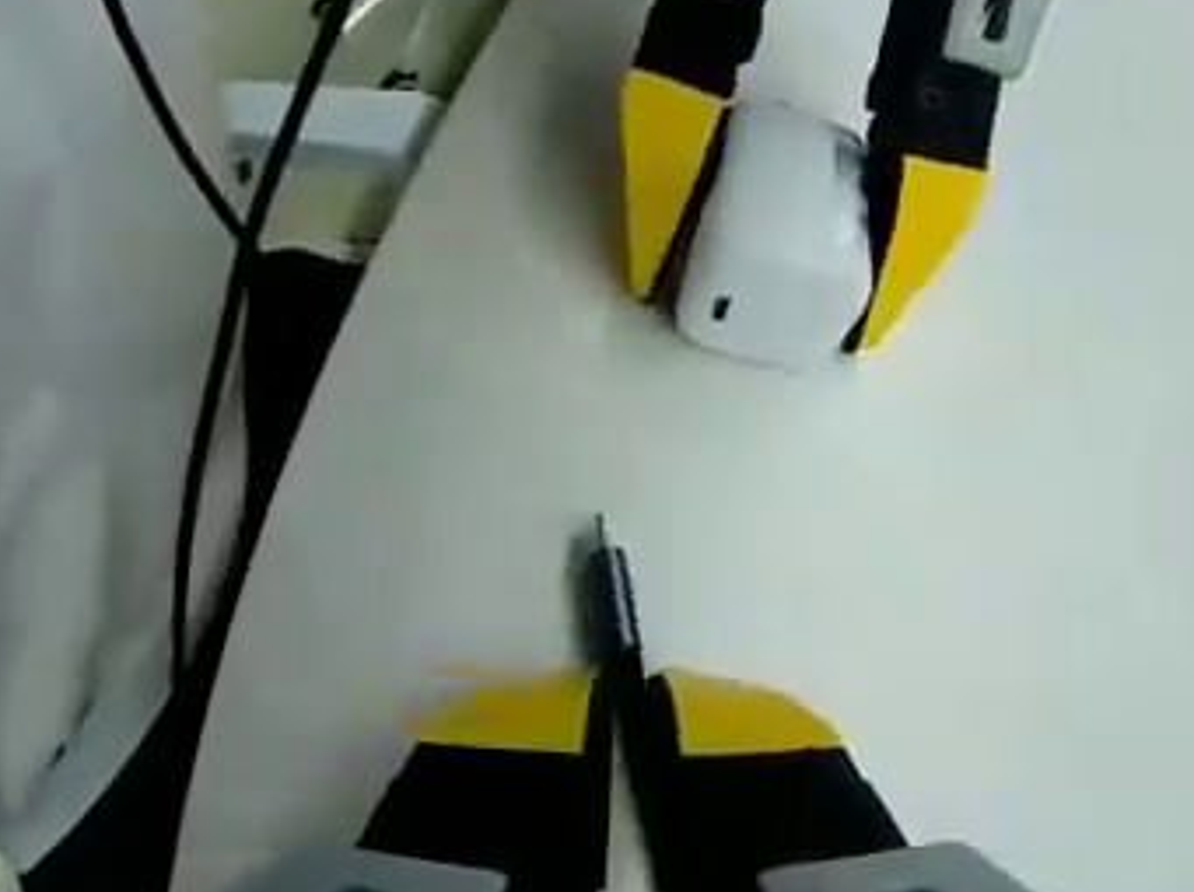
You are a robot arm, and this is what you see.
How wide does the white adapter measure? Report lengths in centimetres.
4
